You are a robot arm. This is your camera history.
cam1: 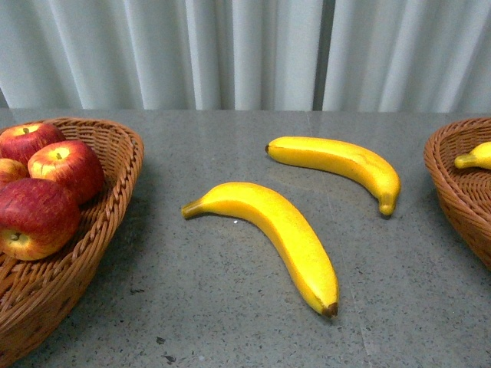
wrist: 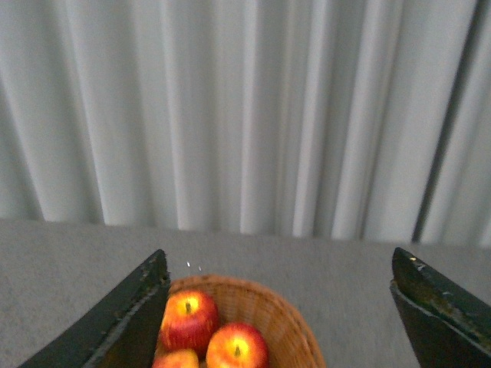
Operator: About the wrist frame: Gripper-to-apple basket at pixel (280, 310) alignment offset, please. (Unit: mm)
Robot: 34 to the right, 239 down
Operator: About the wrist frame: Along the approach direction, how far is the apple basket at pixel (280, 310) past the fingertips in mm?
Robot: 165
